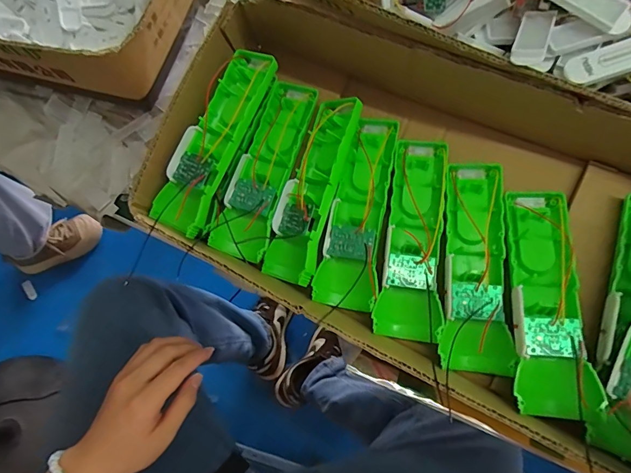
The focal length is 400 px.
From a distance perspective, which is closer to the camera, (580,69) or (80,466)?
(580,69)

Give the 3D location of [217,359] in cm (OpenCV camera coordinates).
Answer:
(-20.2, 25.2, 80.2)

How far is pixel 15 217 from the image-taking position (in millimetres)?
936

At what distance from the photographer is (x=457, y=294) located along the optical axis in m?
0.307

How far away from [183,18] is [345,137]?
0.211 metres

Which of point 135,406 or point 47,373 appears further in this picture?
point 47,373

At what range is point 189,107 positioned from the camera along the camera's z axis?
32.9 centimetres

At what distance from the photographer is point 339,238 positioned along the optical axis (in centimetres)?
32.5

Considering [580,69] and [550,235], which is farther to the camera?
[550,235]

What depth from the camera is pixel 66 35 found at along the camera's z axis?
35.6 centimetres

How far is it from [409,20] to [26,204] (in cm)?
103.3

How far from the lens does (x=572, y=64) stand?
275 mm

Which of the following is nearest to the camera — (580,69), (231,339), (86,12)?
(580,69)

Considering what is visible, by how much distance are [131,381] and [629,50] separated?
17.52 inches

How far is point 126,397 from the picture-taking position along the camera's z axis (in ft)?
1.096

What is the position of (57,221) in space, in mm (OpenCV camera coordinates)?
(-716, -43, 1055)

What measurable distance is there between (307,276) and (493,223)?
0.491 ft

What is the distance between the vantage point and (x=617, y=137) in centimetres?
32.3

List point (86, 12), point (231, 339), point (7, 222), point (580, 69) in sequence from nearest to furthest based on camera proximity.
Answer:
1. point (580, 69)
2. point (86, 12)
3. point (231, 339)
4. point (7, 222)

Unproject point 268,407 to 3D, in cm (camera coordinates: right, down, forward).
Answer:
(-11.9, 42.4, 98.2)

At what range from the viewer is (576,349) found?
0.276 m

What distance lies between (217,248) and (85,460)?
21.3 centimetres

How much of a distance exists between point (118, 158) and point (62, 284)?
3.169 ft
